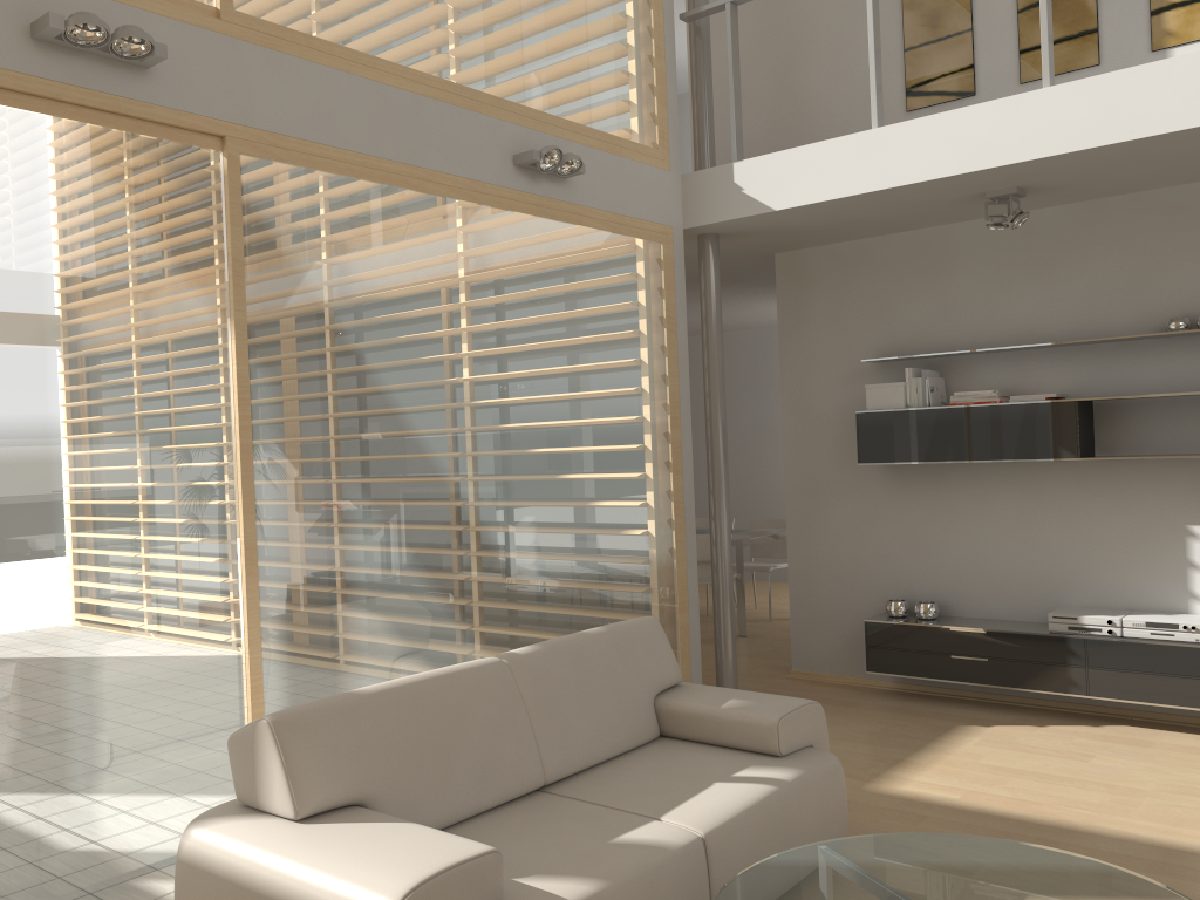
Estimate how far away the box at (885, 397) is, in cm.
597.6
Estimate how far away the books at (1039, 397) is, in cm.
548.0
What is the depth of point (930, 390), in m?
5.84
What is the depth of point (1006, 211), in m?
5.07
